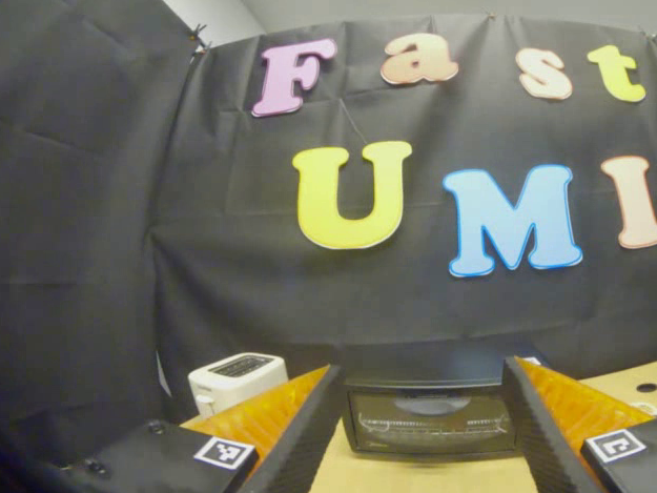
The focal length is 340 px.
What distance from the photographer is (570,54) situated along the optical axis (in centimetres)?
79.5

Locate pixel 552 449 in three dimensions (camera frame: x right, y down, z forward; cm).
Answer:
(5.6, 6.8, 6.2)

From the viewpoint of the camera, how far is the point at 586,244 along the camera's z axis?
71.5 cm

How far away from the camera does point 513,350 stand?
557 mm

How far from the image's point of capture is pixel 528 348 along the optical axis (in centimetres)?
55.0

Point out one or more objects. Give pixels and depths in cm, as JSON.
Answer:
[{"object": "electric oven", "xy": [429, 419], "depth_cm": 47.0}]

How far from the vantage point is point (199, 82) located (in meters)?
1.140

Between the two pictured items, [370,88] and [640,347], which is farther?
[370,88]

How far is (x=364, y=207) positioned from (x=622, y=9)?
9.404ft

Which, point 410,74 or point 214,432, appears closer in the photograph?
point 214,432

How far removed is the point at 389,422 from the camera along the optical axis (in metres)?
0.498

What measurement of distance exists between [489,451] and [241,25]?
121.56 inches

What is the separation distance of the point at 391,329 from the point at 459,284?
226 mm

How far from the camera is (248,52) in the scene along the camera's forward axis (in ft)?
3.767

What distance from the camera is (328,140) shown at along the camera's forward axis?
3.242 ft

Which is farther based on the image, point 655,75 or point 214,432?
point 655,75

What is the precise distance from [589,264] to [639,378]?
40.6cm

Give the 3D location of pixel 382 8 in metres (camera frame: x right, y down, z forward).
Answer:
(0.295, -2.179, 2.071)
